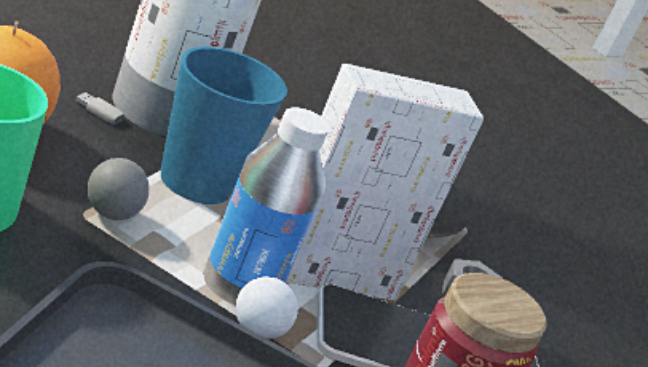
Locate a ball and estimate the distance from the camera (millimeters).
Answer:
(267,307), 797 millimeters

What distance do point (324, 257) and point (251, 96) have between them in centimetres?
14.7

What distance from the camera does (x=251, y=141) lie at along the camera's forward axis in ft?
2.998

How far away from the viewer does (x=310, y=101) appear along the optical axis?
1153mm

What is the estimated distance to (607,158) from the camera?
4.202 feet

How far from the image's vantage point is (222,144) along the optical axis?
2.966 feet

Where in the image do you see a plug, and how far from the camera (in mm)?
(101, 109), 986 mm

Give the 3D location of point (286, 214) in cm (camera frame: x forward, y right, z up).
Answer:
(80.8, -2.4, -2.0)

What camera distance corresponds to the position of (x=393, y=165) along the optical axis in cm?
85.1

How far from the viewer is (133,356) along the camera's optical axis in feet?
2.474

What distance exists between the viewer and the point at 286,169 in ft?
2.626

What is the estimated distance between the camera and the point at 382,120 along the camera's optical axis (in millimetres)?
830

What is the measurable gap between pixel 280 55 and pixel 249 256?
42.7cm

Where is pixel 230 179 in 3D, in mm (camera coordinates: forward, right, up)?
(932, -68, 3)
